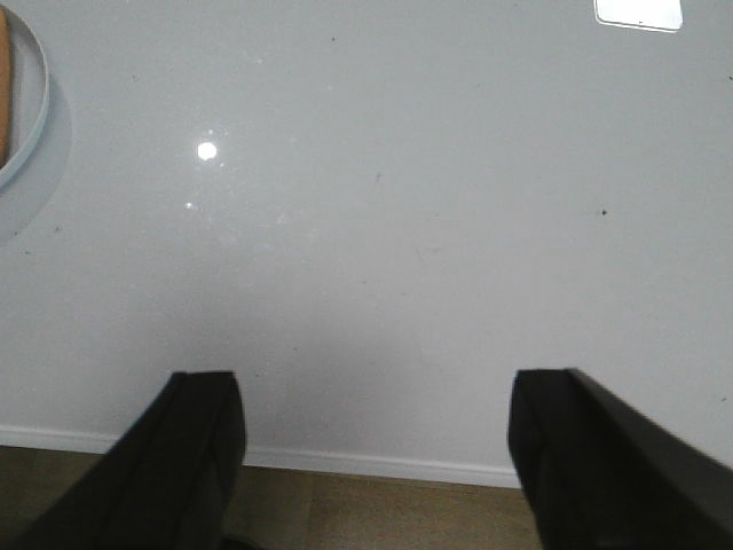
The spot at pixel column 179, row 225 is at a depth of 348mm.
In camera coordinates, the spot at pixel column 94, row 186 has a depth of 354mm.
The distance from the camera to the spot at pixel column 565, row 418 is 94mm.
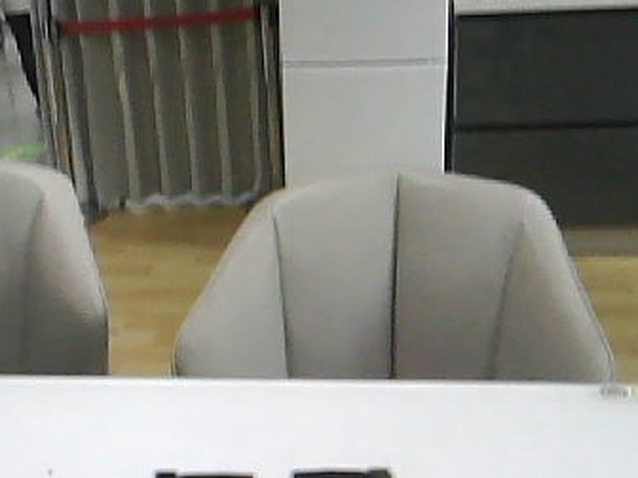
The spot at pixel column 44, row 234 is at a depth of 1213mm.
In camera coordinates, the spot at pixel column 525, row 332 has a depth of 1015mm.
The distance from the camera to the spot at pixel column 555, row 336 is 983mm.
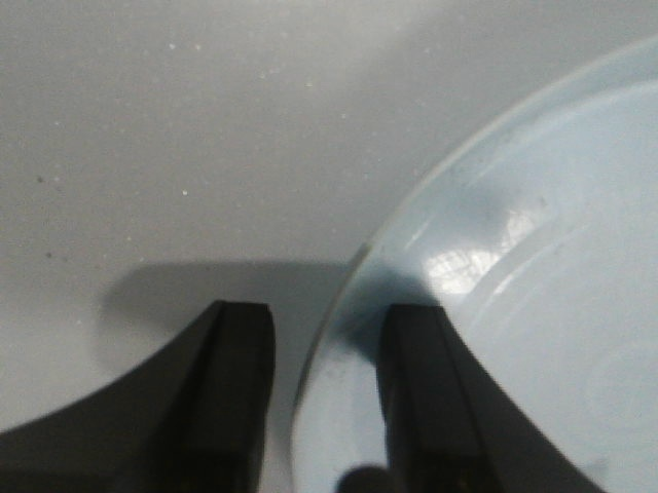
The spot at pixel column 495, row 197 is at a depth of 112mm.
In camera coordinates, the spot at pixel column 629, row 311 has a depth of 124mm.
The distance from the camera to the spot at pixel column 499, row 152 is 109mm.
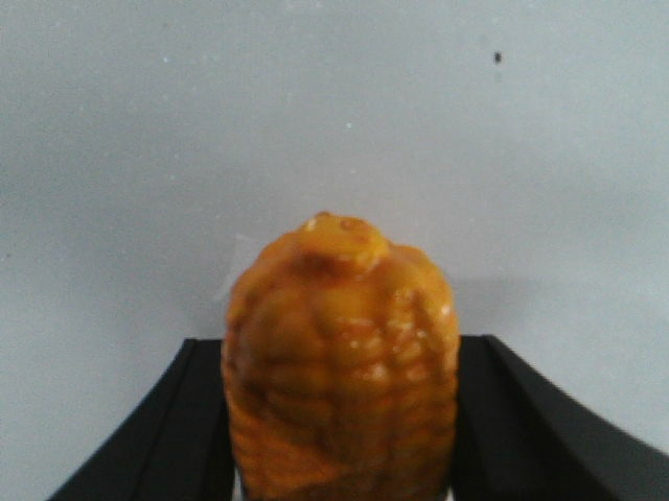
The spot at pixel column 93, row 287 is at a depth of 125mm.
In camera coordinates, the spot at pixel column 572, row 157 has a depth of 108mm.
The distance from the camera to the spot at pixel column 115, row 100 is 110mm.
